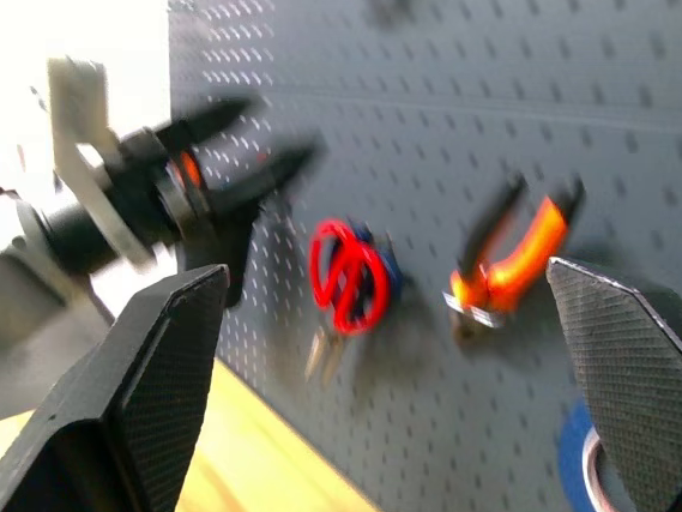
Estimate how far from the lens the scissors located at (349, 277) is. No need to be exact.
361 mm
Which one's further back, the point at (447, 161) or the point at (447, 476)?
The point at (447, 476)
How far away from the viewer does the point at (358, 510) sit? No need to be exact.
465 mm
